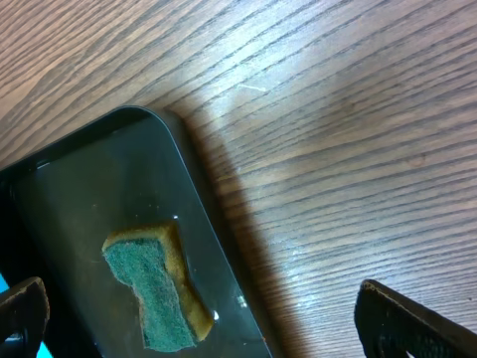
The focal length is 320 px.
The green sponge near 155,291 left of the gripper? Yes.
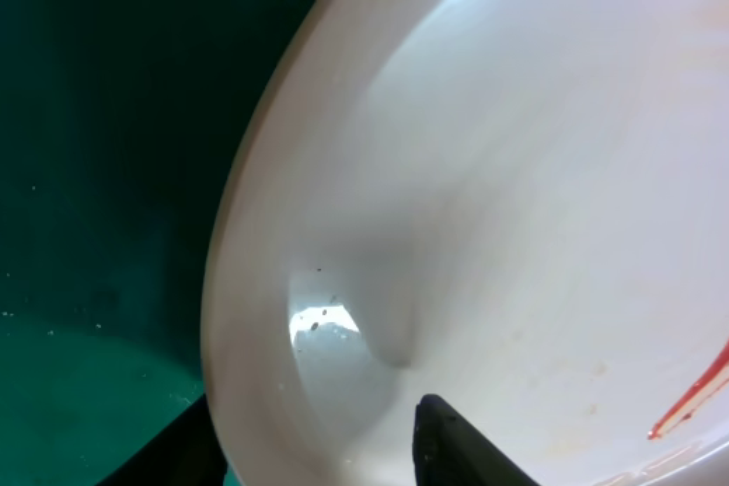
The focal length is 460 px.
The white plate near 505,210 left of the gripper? No.
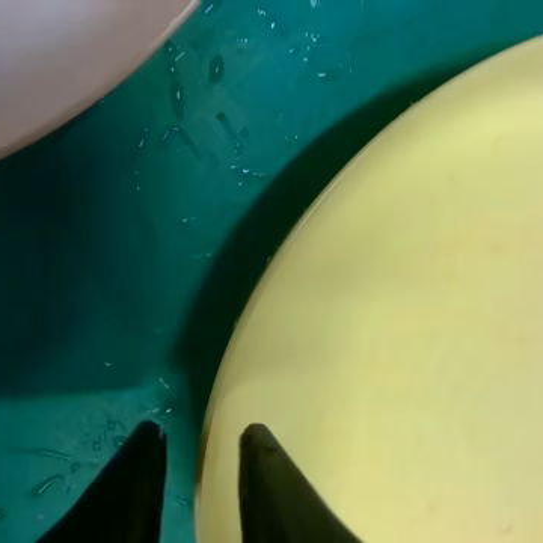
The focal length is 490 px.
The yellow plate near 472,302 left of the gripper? No.
